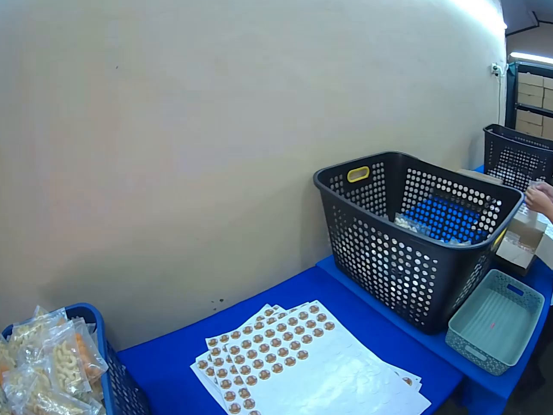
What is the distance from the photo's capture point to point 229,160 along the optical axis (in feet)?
2.29

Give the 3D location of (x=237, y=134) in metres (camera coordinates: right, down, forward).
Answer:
(-0.107, -0.193, 0.684)

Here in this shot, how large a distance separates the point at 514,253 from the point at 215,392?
1.00m

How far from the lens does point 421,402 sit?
41.5cm

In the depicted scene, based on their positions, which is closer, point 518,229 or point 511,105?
point 518,229

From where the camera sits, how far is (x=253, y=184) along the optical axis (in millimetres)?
739

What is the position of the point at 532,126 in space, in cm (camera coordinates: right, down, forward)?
(235.5, -76.7, 149.2)

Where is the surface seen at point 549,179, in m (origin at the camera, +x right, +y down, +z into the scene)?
(1.483, -0.149, 0.846)

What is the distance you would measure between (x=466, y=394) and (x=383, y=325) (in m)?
0.34

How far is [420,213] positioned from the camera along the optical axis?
0.88 metres

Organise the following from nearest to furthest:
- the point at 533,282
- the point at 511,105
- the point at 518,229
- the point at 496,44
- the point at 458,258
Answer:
the point at 458,258 < the point at 533,282 < the point at 518,229 < the point at 496,44 < the point at 511,105

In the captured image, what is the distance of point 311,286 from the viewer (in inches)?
33.76

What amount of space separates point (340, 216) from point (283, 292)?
1.126ft

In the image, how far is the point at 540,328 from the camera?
0.41 m

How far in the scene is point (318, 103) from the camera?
2.398 ft

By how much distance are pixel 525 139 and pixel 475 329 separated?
1473 mm

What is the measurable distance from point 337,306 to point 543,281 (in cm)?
77.0

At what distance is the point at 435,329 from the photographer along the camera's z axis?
552 mm

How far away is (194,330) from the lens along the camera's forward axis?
29.61 inches

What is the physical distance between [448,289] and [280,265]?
1.830 ft

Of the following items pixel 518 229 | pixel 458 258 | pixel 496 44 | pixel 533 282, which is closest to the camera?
pixel 458 258

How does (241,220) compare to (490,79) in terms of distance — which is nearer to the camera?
(241,220)

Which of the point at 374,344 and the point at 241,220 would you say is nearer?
the point at 374,344
